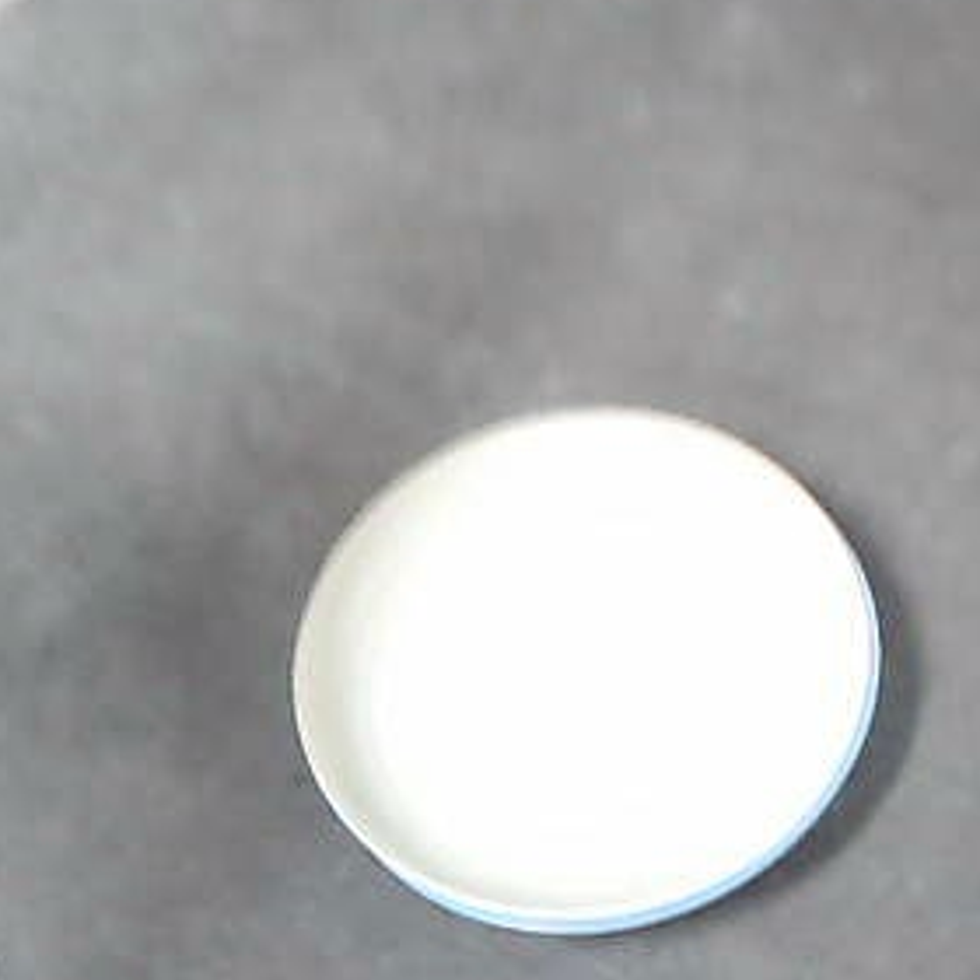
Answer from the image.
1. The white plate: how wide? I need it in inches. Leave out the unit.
7.9
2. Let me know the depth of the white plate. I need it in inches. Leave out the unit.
22.3
